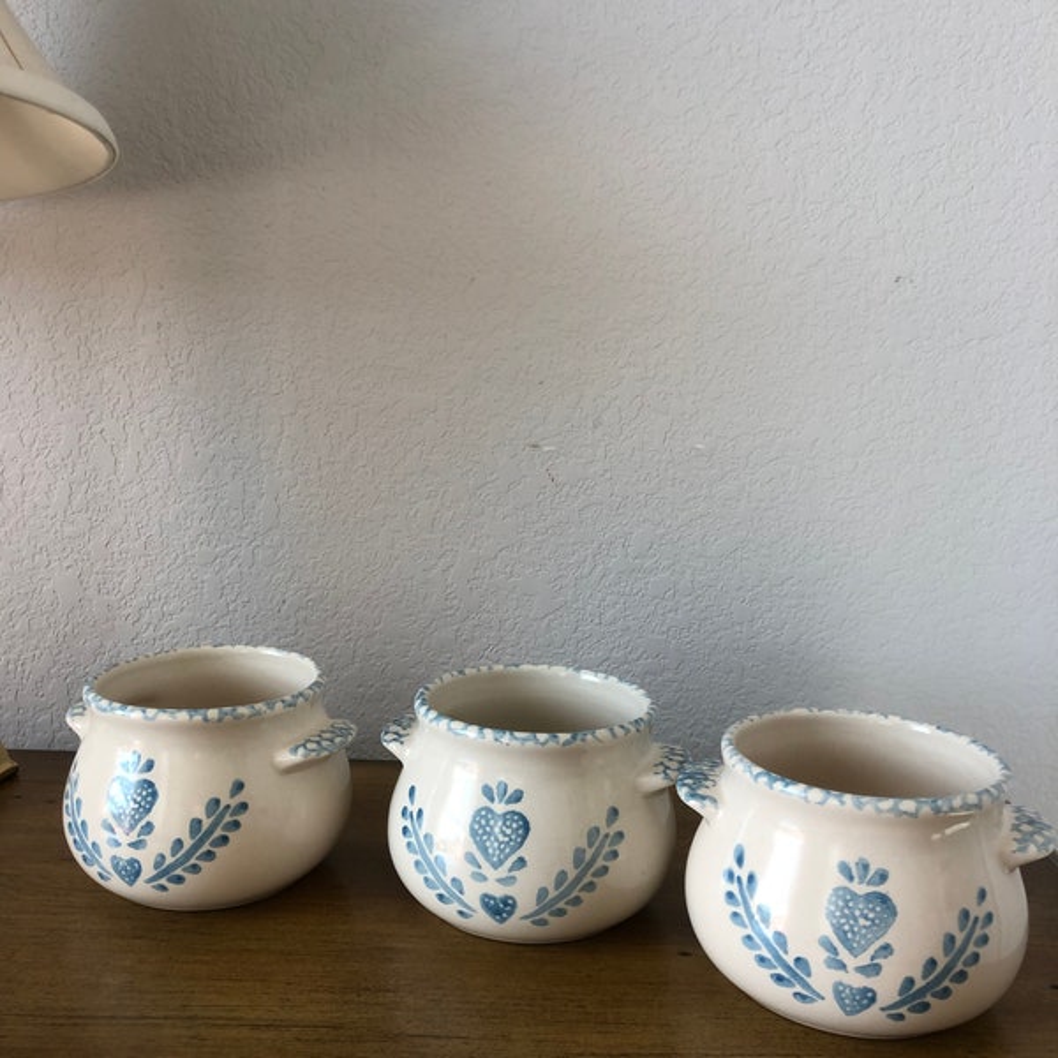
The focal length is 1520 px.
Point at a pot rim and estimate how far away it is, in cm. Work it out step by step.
Position in the image: (866, 799)
Endpoints: (722, 753), (1004, 789)
Size in the image = √((1004 − 722)² + (789 − 753)²) = 284 px
Real size ≈ 12.8 cm
Distance = focal length × real size / size in the image = 1520 × 12.8 / 284 = 68.5 cm
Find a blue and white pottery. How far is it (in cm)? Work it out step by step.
Position in the image: (531, 803)
Endpoints: (383, 743), (672, 838)
Size in the image = √((672 − 383)² + (838 − 743)²) = 304 px
Real size ≈ 15.1 cm
Distance = focal length × real size / size in the image = 1520 × 15.1 / 304 = 75.5 cm
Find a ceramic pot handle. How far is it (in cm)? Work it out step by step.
Position in the image: (316, 746)
Endpoints: (275, 766), (355, 725)
Size in the image = √((355 − 275)² + (766 − 725)²) = 90 px
Real size ≈ 4.7 cm
Distance = focal length × real size / size in the image = 1520 × 4.7 / 90 = 79.4 cm
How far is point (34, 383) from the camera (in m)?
0.95
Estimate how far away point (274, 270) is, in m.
0.93
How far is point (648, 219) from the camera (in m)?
0.90
